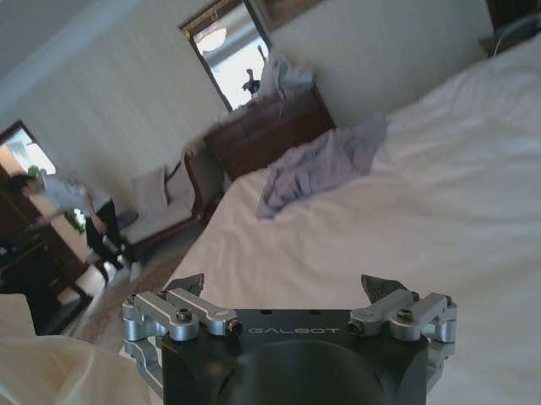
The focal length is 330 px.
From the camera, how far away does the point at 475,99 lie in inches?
40.88

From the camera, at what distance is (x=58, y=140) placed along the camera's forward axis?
13.003 feet

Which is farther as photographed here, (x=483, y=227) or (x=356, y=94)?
(x=356, y=94)

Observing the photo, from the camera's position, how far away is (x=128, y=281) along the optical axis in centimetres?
338.9

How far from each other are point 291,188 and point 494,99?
633 mm

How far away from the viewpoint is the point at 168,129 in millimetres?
3703

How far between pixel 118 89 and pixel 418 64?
3.09 m

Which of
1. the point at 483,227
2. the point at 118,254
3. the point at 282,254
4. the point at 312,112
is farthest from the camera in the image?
the point at 118,254

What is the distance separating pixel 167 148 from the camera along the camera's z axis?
3.80 metres

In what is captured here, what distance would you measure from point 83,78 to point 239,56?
5.847ft

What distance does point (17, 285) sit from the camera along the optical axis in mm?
3078

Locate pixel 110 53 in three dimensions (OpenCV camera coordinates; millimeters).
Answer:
(-1648, -1593, 3453)

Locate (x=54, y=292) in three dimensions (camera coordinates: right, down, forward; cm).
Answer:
(-221.3, 91.5, 341.7)

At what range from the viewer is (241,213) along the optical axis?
51.07 inches

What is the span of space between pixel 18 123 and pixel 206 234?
3987mm

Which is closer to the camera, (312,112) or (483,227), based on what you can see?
(483,227)

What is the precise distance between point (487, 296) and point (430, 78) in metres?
3.25

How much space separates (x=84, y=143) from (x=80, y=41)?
1122mm

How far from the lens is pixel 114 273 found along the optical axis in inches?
152.60

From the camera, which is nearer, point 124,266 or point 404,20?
point 404,20

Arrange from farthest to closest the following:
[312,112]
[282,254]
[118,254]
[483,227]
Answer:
[118,254], [312,112], [282,254], [483,227]

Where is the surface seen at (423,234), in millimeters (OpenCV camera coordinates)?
(292, 57, 614)

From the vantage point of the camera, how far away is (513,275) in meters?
0.44
